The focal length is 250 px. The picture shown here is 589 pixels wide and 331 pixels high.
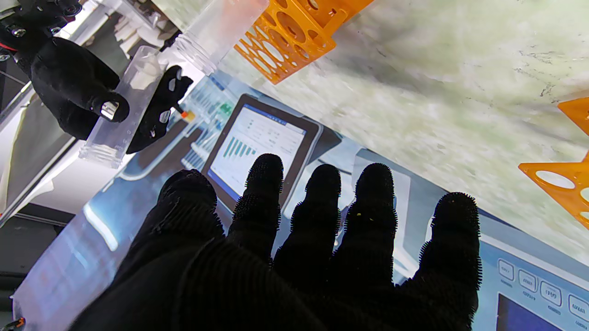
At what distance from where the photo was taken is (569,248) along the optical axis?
299mm

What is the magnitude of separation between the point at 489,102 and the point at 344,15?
5.28 inches

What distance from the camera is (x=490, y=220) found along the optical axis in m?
0.50

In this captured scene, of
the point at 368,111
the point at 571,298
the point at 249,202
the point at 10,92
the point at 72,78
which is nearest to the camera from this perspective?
the point at 249,202

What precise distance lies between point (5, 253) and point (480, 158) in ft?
13.44

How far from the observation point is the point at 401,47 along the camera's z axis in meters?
0.21

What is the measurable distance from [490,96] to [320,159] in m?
0.54

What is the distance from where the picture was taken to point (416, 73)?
0.23 m

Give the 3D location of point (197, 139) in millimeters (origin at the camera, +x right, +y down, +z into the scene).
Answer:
(-366, -97, 978)

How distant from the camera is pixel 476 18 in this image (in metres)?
0.15

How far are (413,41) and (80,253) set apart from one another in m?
1.25

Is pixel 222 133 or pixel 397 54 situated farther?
pixel 222 133

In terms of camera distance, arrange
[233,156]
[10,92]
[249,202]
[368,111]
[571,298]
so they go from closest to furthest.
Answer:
1. [249,202]
2. [368,111]
3. [571,298]
4. [233,156]
5. [10,92]

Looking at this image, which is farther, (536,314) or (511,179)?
(536,314)

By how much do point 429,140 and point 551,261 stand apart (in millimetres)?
375

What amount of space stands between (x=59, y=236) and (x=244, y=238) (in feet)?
4.35

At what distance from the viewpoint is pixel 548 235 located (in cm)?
30.7

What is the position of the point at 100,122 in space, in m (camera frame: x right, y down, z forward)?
(-0.169, -0.038, 0.220)

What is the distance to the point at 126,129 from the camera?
0.23 m

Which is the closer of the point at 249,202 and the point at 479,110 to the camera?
the point at 249,202

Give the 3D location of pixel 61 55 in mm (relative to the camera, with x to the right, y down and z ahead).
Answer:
(-201, -95, 216)

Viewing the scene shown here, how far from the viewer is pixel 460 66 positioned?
0.610ft

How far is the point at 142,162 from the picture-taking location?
1021mm
